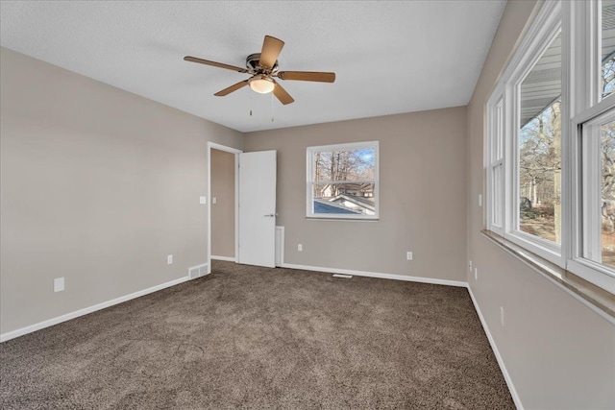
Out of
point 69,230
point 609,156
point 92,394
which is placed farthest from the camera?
point 69,230

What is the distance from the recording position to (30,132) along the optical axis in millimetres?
2543

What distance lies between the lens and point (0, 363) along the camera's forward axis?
2.04 metres

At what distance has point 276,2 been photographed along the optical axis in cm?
188

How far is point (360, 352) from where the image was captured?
218 cm

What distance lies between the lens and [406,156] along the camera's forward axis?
4.20 metres

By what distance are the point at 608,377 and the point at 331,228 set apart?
392 cm

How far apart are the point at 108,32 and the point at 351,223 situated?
11.9 feet

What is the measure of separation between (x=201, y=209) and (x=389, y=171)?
296 cm

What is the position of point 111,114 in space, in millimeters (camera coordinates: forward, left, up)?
(3207, 2211, 1021)

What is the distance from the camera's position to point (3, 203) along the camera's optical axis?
7.82 feet

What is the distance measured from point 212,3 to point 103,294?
3.09 metres

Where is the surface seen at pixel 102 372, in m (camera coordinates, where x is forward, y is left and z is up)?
(1.93, 1.40, -1.14)

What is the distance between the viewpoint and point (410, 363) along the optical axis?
204cm

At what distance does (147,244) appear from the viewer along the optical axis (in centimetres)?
360

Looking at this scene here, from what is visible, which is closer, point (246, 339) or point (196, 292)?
point (246, 339)

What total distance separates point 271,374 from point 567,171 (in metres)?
1.96

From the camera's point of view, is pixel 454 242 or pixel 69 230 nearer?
pixel 69 230

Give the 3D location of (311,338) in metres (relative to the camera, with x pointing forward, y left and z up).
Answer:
(2.42, -0.04, -1.14)

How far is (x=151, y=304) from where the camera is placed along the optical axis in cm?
320

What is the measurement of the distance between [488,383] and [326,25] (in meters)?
2.68

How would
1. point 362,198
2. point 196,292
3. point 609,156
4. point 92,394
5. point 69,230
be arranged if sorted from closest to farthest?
point 609,156
point 92,394
point 69,230
point 196,292
point 362,198

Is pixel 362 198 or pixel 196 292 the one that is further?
pixel 362 198
